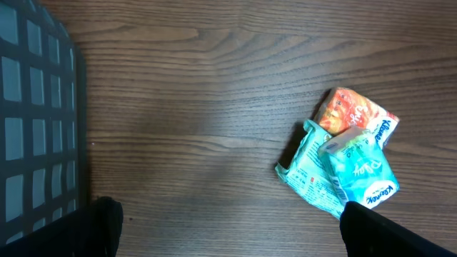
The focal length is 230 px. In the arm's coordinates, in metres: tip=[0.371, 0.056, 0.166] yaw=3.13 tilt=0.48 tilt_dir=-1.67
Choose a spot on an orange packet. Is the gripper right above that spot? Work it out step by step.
Orange packet: pixel (348, 110)
Spot straight below the gripper: (221, 161)
Offset right in the picture ≈ 0.136 m
Offset up in the picture ≈ 0.059 m
Picture right, in the arm's axes = (cos(yaw), sin(yaw)) = (cos(3.13), sin(3.13)) = (-1.000, 0.012)
Picture up, in the arm's axes = (-sin(yaw), cos(yaw)) = (-0.012, -1.000)
Move = offset right × picture right + offset up × picture up = 0.136 × (-1.000, 0.012) + 0.059 × (-0.012, -1.000) = (-0.137, -0.057) m
New position = tip + move = (0.371, 0.056) + (-0.137, -0.057) = (0.234, -0.001) m
Distance to move = √((-0.137)² + (-0.057)²) = 0.148 m
Lined up (within 0.02 m)? 0.148 ≥ 0.02, so no
